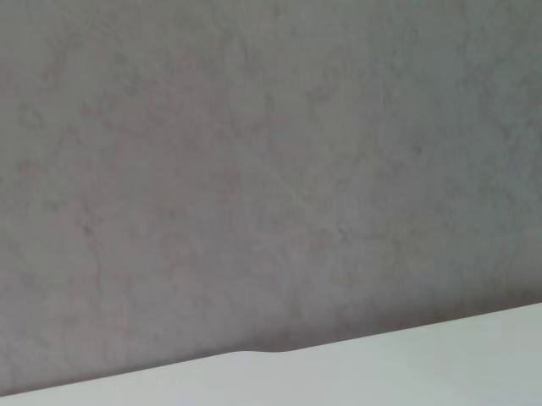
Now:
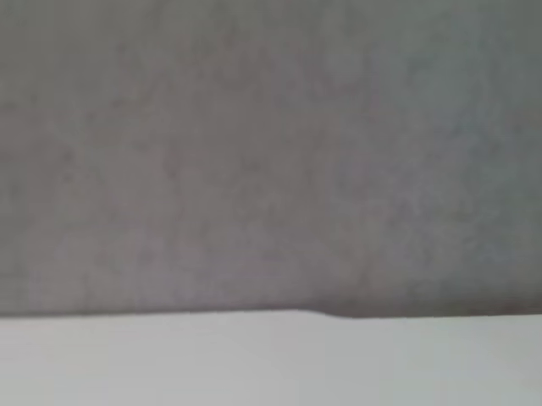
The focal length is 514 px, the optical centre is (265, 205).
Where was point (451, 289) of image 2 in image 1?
[377, 306]
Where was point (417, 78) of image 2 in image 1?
[312, 112]
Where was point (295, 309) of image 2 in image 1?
[231, 351]
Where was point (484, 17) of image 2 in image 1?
[365, 50]
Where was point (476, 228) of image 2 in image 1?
[389, 244]
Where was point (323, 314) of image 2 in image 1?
[259, 350]
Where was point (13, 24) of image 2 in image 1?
out of view
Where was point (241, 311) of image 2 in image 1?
[176, 362]
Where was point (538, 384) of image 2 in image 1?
[462, 387]
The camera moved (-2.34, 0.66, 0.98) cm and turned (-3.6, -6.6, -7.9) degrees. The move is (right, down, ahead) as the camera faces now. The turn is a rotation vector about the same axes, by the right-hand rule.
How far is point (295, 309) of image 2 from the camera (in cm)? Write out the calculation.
Same point in image 1: (231, 351)
Lens distortion: small
With the camera's turn undone = (231, 351) rotated by (3.6, 6.6, 7.9) degrees = (273, 314)
Parallax in x = 273 - 295 = -22 px
Pixels from centre = 273 - 265 = 8 px
Depth = (focal length × move right - pixels from centre × move ahead) / parallax = (514 × (-2.34) - 8 × 0.98) / (-22) = (-1202.76 - 7.84) / (-22) = -1210.6 / (-22) = 55.0 cm
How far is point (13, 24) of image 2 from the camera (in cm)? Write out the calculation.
Same point in image 1: out of view, so can't triangulate
Depth ≈ 48.9 cm
